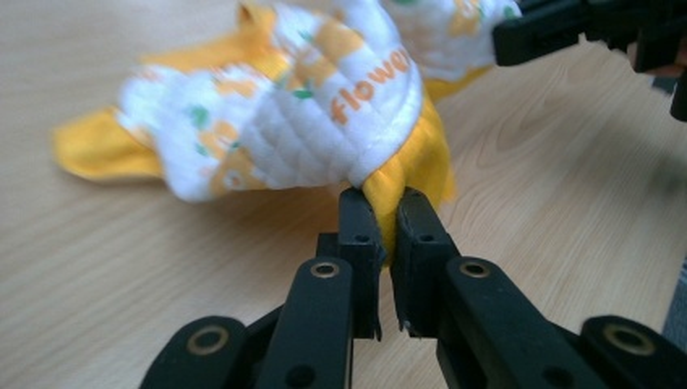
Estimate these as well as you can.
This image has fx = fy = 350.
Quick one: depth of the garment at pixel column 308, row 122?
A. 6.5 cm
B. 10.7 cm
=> B.
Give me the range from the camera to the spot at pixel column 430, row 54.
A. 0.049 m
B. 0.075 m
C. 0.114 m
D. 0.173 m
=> D.
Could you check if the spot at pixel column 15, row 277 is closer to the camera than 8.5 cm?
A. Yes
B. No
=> B.
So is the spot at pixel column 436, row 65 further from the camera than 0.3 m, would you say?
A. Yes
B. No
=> B.
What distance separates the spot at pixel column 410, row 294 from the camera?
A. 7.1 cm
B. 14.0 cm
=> A.
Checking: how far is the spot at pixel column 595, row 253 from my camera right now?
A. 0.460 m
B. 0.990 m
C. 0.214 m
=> C.
